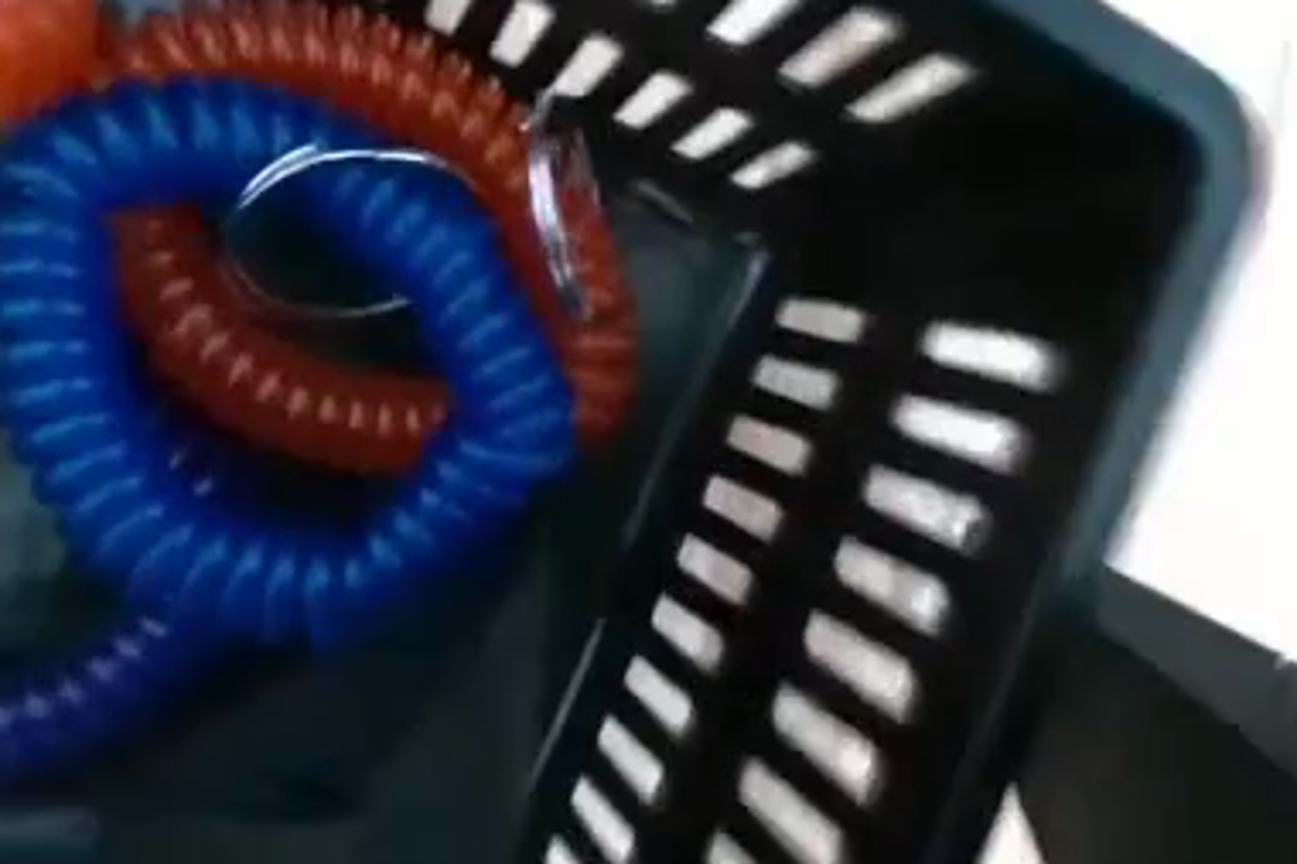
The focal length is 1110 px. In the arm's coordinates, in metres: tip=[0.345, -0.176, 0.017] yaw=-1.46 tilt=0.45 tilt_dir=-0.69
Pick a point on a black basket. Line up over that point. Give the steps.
Black basket: pixel (674, 763)
Where the gripper would land: (749, 559)
Offset right in the picture ~ -0.006 m
Offset up in the picture ~ -0.020 m
Picture right, in the arm's axes = (cos(yaw), sin(yaw)) = (cos(-1.46), sin(-1.46)) = (0.111, -0.994)
Picture up, in the arm's axes = (-sin(yaw), cos(yaw)) = (0.994, 0.111)
Move = offset right * picture right + offset up * picture up = -0.006 * (0.111, -0.994) + (-0.020) * (0.994, 0.111) = (-0.021, 0.004) m
Target = tip + move = (0.345, -0.176) + (-0.021, 0.004) = (0.324, -0.172) m
Length of the move = sqrt((-0.021)**2 + 0.004**2) = 0.021 m
Lined up to begin with (within 0.02 m)? 0.021 >= 0.02, so no
